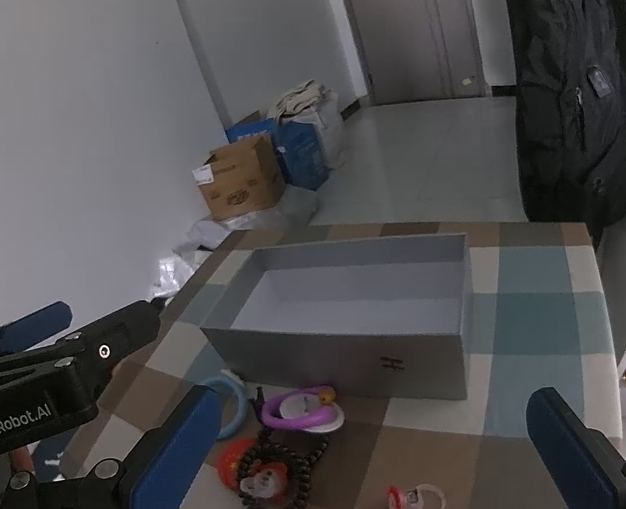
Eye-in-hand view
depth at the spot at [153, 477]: 65 millimeters.
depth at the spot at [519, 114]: 435 millimeters.
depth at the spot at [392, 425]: 207 millimeters.
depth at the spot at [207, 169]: 1218 millimeters.
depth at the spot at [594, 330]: 196 millimeters.
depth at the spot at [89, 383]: 101 millimeters.
